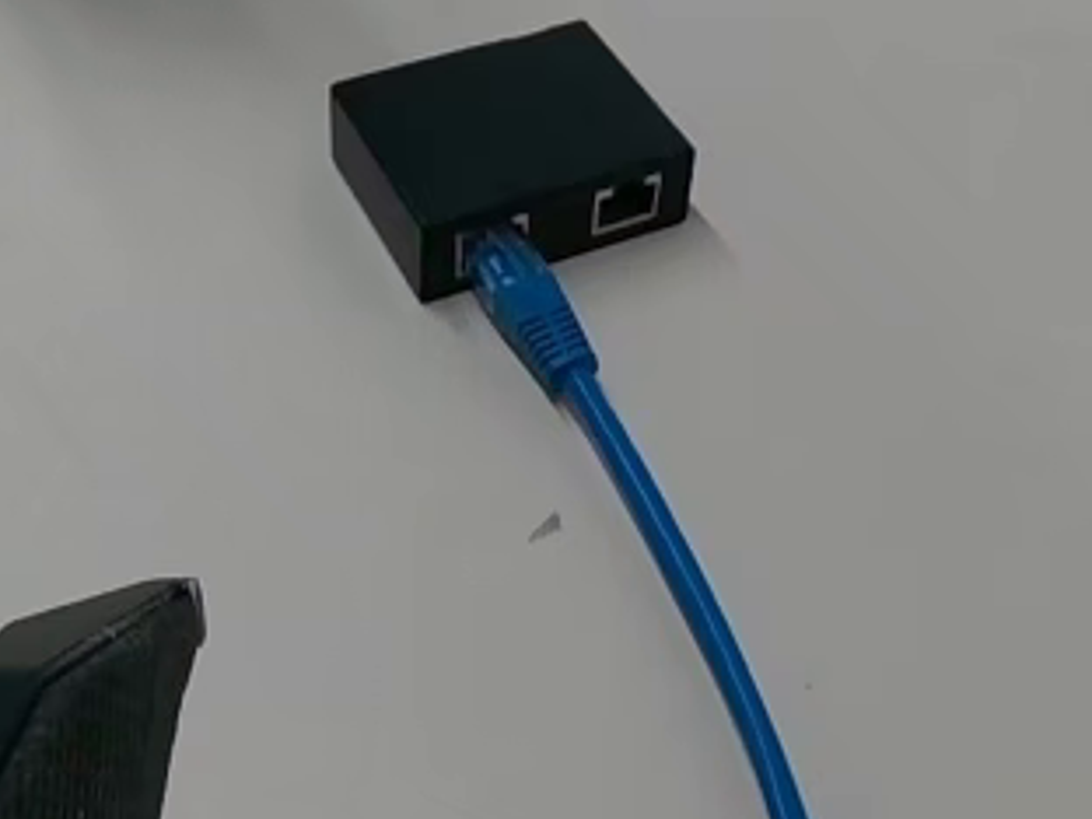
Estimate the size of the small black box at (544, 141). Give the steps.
Actual size: about 5.6 cm
Opposite edges: (361, 199), (655, 107)
Size in the image = sqrt((655 - 361)^2 + (199 - 107)^2) = 308 px
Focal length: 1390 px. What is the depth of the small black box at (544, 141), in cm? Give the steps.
Distance = focal length * actual size / size in the image = 1390 * 5.6 / 308 = 25.3 cm
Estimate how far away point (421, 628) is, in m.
0.203
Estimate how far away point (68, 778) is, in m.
0.076
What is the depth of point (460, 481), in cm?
22.1
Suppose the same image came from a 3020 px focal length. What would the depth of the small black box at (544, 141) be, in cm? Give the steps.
Distance = focal length * actual size / size in the image = 3020 * 5.6 / 308 = 54.9 cm
